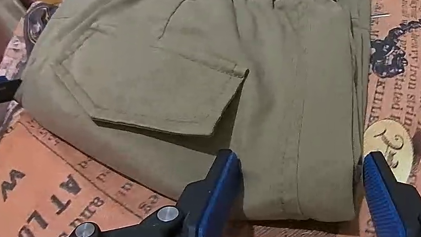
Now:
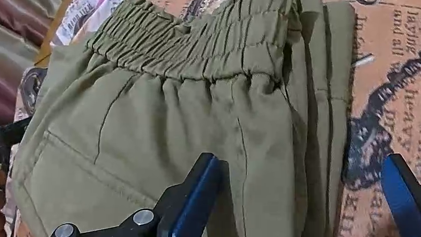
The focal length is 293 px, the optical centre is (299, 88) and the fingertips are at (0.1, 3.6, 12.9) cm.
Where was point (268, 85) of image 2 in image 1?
out of view
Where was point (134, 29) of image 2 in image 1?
out of view
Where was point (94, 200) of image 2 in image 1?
[154, 67]
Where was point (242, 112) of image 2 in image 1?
[308, 10]
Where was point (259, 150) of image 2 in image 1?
[322, 31]
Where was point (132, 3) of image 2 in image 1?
out of view
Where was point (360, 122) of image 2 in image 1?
[384, 42]
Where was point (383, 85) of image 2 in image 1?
[397, 28]
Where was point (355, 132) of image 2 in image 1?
[381, 47]
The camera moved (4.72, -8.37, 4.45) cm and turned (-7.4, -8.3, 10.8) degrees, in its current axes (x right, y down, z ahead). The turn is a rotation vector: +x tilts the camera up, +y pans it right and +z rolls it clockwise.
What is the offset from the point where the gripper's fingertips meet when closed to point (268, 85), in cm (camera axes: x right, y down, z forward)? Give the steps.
Match in image 1: out of view, so can't triangulate
Depth by eye ≈ 13.2 cm
Right of the camera = (x - centre x) * depth / focal length = (268 - 299) * 13.2 / 293 = -1.4 cm
Down from the camera = (y - centre y) * depth / focal length = (85 - 88) * 13.2 / 293 = -0.1 cm
Offset = (right, down, depth) - fingertips = (-1.4, -0.1, 13.2) - (0.1, 3.6, 12.9) = (-1.5, -3.7, 0.3) cm
Would closing now pinch that exact spot? no
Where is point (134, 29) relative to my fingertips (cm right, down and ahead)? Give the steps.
Match in image 1: out of view, so can't triangulate
Depth by eye ≈ 19.5 cm
Right of the camera ≈ -12.6 cm
Down from the camera ≈ -4.6 cm
Offset = (right, down, depth) - fingertips = (-12.6, -4.6, 19.5) - (0.1, 3.6, 12.9) = (-12.7, -8.2, 6.6) cm
Would closing now pinch that exact spot? no
